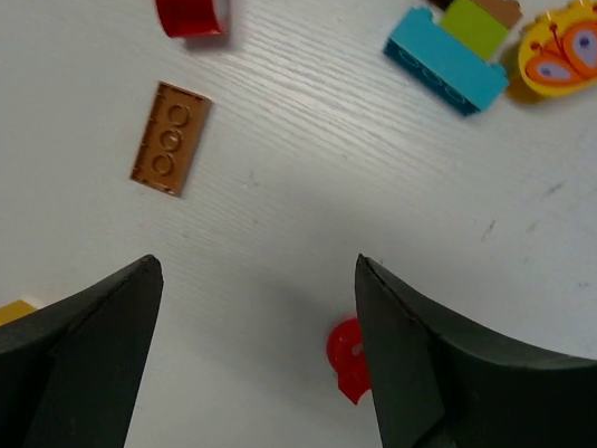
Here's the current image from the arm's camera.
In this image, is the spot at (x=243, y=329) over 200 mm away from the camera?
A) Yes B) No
A)
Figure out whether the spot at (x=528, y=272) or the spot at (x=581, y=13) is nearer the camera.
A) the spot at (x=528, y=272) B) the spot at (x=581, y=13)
B)
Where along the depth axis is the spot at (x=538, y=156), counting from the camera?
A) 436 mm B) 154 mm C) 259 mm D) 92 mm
C)
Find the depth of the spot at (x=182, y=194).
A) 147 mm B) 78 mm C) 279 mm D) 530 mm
C)
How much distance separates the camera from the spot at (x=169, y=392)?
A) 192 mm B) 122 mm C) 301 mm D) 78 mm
C)
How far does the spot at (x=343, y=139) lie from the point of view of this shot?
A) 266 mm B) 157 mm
A)
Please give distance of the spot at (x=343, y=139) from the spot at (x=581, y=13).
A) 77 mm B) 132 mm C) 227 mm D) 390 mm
B)
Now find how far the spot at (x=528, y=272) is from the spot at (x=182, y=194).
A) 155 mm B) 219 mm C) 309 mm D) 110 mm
B)
